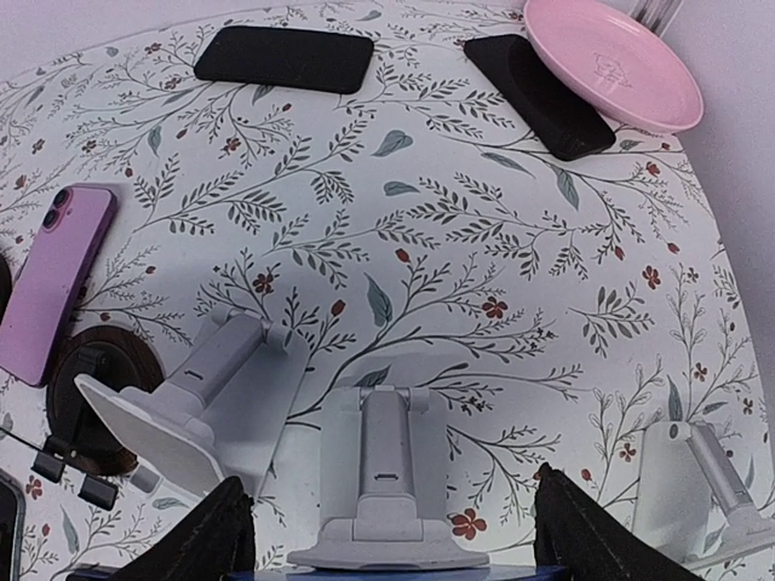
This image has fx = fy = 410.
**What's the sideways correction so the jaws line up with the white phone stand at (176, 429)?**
My estimate is 0.069 m left.

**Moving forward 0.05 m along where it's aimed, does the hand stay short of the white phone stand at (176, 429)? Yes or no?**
No

